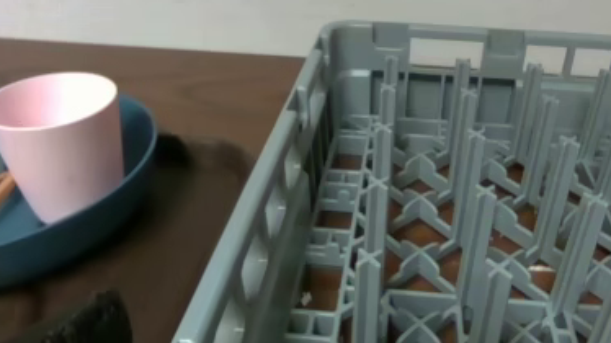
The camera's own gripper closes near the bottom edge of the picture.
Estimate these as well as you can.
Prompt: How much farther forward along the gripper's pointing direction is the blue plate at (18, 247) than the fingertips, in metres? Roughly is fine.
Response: 0.16 metres

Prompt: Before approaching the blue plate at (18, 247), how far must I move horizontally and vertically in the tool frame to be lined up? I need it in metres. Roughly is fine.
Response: left by 0.19 metres / down by 0.10 metres

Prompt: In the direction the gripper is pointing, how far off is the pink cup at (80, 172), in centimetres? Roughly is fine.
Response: 20 centimetres

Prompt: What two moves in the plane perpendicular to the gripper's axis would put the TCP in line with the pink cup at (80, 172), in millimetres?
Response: left by 176 millimetres / down by 77 millimetres

